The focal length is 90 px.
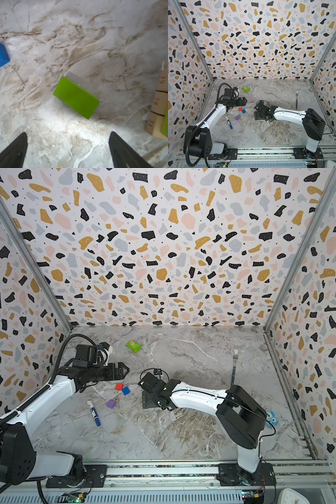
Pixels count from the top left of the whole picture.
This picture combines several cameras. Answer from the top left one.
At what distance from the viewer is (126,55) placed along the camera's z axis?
141 millimetres

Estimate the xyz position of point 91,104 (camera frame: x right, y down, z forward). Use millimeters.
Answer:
(9, 25, 128)

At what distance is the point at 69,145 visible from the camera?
0.479 ft

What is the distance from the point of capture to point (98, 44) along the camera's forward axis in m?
0.142

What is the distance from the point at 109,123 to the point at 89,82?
0.063m

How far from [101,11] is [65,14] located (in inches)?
2.07

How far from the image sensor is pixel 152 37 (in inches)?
5.52

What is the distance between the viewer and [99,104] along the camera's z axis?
0.472 feet

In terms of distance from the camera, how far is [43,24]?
0.142 meters

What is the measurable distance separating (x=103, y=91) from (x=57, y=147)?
0.359 feet

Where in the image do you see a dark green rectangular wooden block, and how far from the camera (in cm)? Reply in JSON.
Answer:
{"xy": [76, 97], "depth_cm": 12.9}

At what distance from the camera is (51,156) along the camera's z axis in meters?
0.147

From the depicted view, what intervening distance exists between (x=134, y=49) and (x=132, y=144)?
0.400 feet

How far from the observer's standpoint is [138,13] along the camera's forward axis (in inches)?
5.50

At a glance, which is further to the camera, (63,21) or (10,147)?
(63,21)

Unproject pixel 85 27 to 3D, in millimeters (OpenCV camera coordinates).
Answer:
(1, -78, 141)

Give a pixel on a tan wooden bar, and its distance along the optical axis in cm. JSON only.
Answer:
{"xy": [161, 101], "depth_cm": 13.0}

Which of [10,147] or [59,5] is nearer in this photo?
[10,147]

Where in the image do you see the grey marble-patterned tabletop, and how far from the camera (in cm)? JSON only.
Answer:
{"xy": [67, 29], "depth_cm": 14.2}

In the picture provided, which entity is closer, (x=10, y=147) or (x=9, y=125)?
(x=10, y=147)
